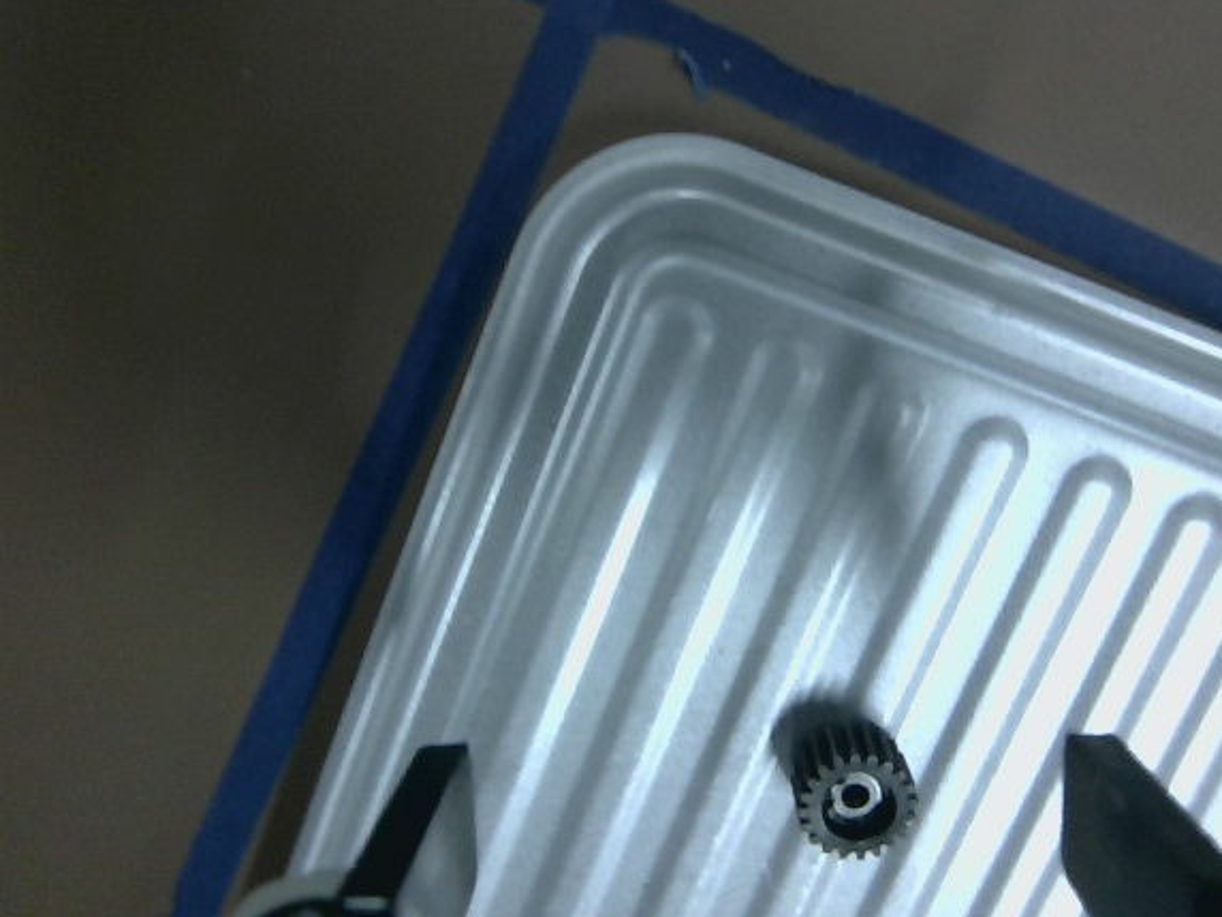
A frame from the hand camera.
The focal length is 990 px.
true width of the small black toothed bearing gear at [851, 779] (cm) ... 2.1
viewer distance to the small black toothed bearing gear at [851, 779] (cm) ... 17.6
